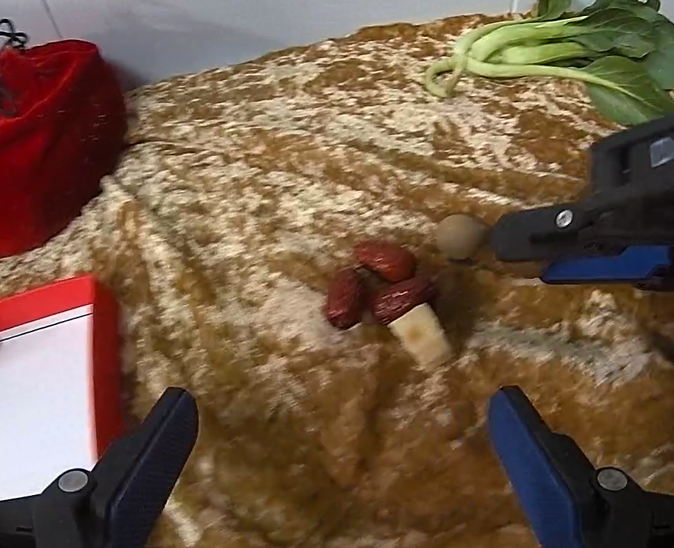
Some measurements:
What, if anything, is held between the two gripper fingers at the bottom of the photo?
Nothing
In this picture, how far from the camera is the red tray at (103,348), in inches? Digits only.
6.9
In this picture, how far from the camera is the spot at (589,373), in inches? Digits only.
6.3
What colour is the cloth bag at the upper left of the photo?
The cloth bag is red.
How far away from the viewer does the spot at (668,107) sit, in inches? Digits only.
8.2
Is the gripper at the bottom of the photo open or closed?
Open
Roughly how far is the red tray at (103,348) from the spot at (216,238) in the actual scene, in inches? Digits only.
3.2
